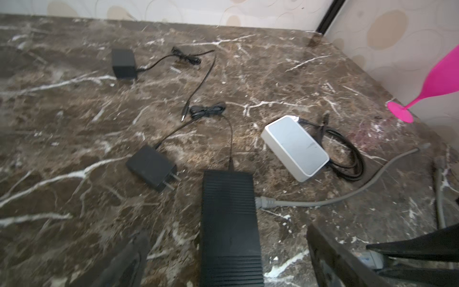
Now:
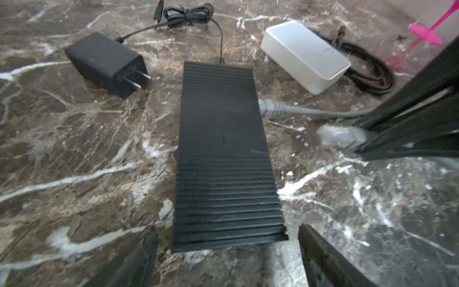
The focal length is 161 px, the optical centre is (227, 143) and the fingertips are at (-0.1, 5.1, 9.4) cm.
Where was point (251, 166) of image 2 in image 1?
[248, 264]
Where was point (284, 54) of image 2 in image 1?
[278, 149]
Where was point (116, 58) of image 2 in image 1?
[159, 170]
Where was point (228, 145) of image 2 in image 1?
[233, 246]
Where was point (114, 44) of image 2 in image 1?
[158, 156]
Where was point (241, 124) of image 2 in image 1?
[242, 226]
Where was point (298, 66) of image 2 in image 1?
[288, 161]
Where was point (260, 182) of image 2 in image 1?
[253, 278]
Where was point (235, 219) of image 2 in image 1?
out of view
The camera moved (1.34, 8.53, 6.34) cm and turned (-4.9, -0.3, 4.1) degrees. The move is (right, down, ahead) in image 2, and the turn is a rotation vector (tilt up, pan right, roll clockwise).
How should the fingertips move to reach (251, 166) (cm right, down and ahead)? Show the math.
In image 1: (248, 264)
Lens distortion: small, but non-square pixels can throw off triangulation
Depth ≈ 11.1 cm
Right of the camera = (x - centre x) · depth / focal length = (251 - 227) · 11.1 / 161 = 1.7 cm
Down from the camera = (y - centre y) · depth / focal length = (166 - 143) · 11.1 / 161 = 1.6 cm
Offset = (right, down, depth) - fingertips = (1.7, 1.6, 11.1) - (-0.1, 5.1, 9.4) = (1.8, -3.5, 1.7) cm
Between the fingers? no
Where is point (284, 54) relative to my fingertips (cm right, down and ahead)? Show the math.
In image 1: (278, 149)
Lens distortion: small, but non-square pixels can throw off triangulation
Depth ≈ 20.3 cm
Right of the camera ≈ 7.3 cm
Down from the camera ≈ -10.5 cm
Offset = (right, down, depth) - fingertips = (7.3, -10.5, 20.3) - (-0.1, 5.1, 9.4) = (7.4, -15.6, 10.9) cm
Between the fingers? no
